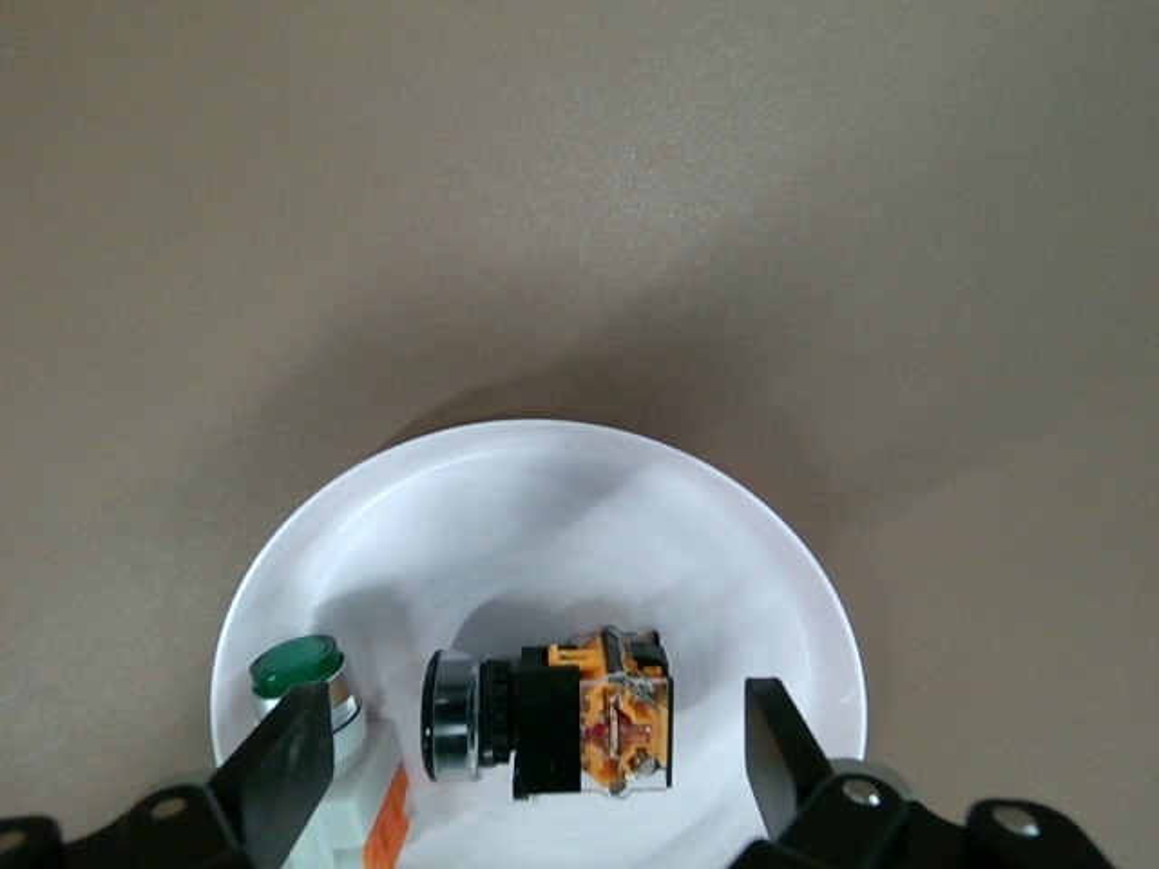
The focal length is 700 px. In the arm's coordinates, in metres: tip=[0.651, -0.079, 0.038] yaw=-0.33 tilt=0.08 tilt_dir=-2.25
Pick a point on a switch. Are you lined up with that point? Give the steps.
Switch: pixel (551, 712)
Going straight down, the gripper lands at: (550, 602)
Error right in the picture ≈ 0.001 m
Error up in the picture ≈ -0.020 m
Picture right, in the arm's axes = (cos(yaw), sin(yaw)) = (cos(-0.33), sin(-0.33)) = (0.946, -0.324)
Picture up, in the arm's axes = (-sin(yaw), cos(yaw)) = (0.324, 0.946)
Move = error right · picture right + error up · picture up = 0.001 · (0.946, -0.324) + (-0.020) · (0.324, 0.946) = (-0.006, -0.019) m
New position = tip + move = (0.651, -0.079) + (-0.006, -0.019) = (0.645, -0.098) m
Distance to move = √((-0.006)² + (-0.019)²) = 0.01992 m
Lined up (within 0.02 m)? 0.01992 < 0.02, so yes
